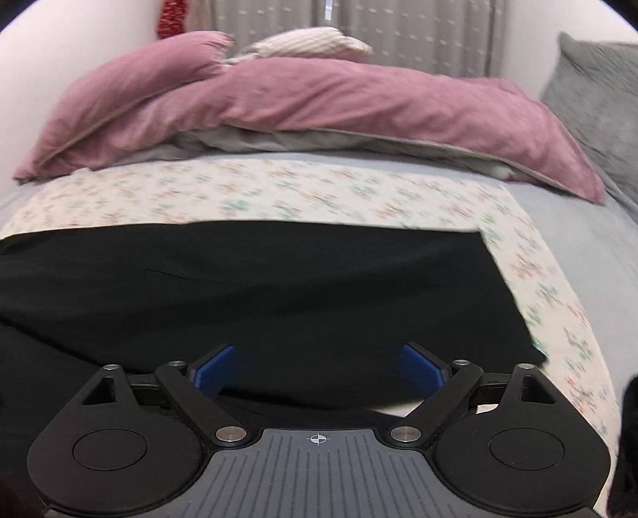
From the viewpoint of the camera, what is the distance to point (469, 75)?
1590 mm

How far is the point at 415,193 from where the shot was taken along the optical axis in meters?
0.466

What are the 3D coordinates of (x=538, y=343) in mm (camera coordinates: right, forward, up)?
(223, 241, -69)

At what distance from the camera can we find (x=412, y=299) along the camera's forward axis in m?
0.279

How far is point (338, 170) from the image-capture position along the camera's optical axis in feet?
1.701

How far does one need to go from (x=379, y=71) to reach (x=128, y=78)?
597mm

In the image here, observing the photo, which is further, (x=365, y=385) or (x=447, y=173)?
(x=447, y=173)

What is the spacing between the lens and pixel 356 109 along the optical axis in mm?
517

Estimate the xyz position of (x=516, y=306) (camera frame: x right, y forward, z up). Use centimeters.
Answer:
(21.5, 27.8, -3.3)

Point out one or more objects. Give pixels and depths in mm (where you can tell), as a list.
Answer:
- grey pillow (598, 92)
- pants (259, 287): 281 mm
- pink pillow (132, 95): 497 mm

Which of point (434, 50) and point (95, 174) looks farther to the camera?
point (434, 50)

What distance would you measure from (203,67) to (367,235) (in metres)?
0.534

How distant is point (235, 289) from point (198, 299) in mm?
37

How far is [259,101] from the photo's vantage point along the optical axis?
52.4cm

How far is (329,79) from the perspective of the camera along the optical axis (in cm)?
52.6

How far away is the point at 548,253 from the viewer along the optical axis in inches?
13.91

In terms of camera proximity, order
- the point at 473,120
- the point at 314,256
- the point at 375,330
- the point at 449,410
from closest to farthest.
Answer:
the point at 449,410
the point at 375,330
the point at 314,256
the point at 473,120

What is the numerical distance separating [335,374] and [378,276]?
123mm
